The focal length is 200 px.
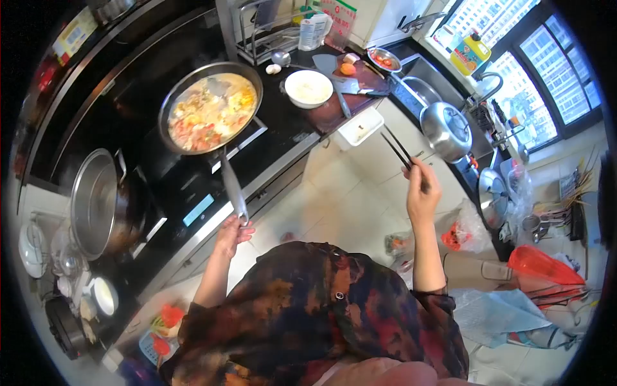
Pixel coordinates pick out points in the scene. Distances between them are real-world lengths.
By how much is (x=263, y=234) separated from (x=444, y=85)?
1451mm

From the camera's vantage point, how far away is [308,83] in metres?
0.561

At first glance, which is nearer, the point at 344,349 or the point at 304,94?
the point at 344,349

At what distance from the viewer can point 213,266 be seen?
39.9cm

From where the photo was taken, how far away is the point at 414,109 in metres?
0.700

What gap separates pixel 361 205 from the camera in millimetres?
1356

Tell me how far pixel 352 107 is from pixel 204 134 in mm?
483

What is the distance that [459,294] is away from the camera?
0.638m

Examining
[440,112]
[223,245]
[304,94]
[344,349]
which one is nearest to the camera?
[344,349]

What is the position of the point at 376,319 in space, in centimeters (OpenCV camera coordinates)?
(8.9, 16.2, 22.6)

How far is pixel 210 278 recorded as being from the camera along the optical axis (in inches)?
15.07

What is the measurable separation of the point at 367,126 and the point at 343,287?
725 millimetres

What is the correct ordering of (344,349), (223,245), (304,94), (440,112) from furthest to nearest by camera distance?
(440,112), (304,94), (223,245), (344,349)

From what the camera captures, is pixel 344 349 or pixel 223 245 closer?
pixel 344 349

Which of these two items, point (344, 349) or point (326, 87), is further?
point (326, 87)

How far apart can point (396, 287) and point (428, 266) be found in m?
0.106

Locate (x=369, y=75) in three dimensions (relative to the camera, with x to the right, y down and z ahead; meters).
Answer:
(0.237, -0.508, 0.663)

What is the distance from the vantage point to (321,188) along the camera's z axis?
4.401ft

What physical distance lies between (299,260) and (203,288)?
9.99 inches

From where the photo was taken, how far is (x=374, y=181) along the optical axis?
1.387 metres

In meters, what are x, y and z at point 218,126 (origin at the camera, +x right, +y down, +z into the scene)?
(-0.258, -0.206, 0.479)

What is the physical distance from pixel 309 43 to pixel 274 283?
88.6cm

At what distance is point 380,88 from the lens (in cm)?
65.6
